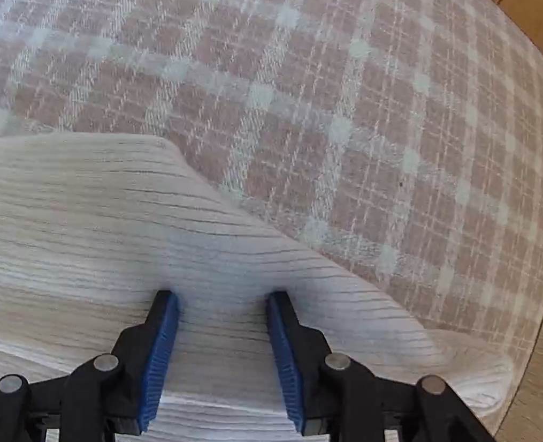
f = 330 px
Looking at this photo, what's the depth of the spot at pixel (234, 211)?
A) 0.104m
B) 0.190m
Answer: A
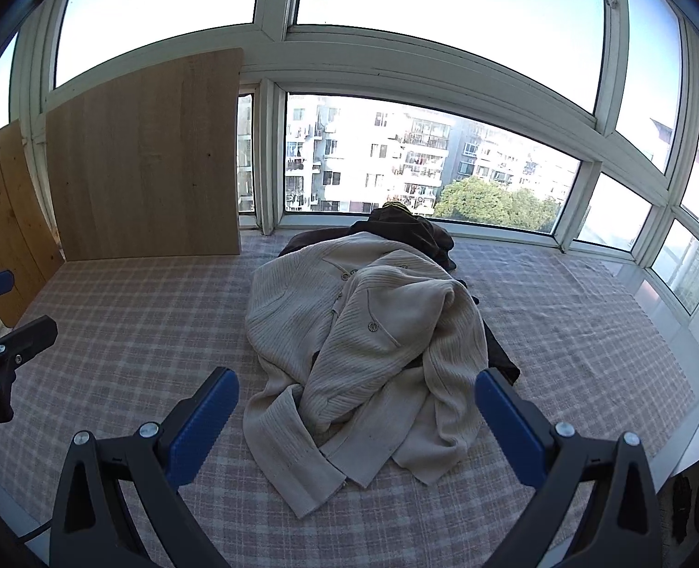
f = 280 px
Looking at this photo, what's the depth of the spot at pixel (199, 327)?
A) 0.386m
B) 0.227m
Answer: A
